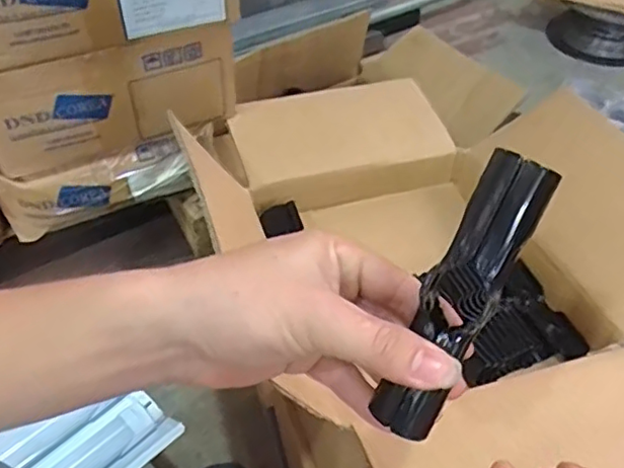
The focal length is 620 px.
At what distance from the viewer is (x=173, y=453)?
2.483ft

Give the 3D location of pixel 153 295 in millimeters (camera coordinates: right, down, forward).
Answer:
(-64, 25, 253)

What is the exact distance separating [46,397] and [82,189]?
1.650 feet

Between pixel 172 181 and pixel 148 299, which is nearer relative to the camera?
pixel 148 299

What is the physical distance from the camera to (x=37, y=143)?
2.171ft

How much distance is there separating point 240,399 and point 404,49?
2.027 feet

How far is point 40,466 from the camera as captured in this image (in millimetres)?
548

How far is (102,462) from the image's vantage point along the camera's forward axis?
54.0 cm

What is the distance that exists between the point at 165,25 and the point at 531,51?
1.11 meters

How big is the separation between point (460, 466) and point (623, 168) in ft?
1.19

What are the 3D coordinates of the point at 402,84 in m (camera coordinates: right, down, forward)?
(0.120, -0.197, 0.825)

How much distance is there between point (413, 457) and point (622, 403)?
18.7 centimetres

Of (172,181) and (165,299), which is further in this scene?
(172,181)

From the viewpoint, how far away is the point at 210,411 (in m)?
0.79

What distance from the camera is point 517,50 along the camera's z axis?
1484mm

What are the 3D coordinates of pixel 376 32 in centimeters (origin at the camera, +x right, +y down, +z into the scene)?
(14.6, -45.8, 142.1)

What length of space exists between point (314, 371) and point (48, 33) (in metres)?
0.44

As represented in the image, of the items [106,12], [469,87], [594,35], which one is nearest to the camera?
[106,12]

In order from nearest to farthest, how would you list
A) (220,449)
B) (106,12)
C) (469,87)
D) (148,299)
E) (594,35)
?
(148,299) → (106,12) → (220,449) → (469,87) → (594,35)

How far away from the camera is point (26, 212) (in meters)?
0.73

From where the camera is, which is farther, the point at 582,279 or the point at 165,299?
the point at 582,279

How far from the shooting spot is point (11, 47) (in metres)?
0.57

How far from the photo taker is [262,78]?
937mm
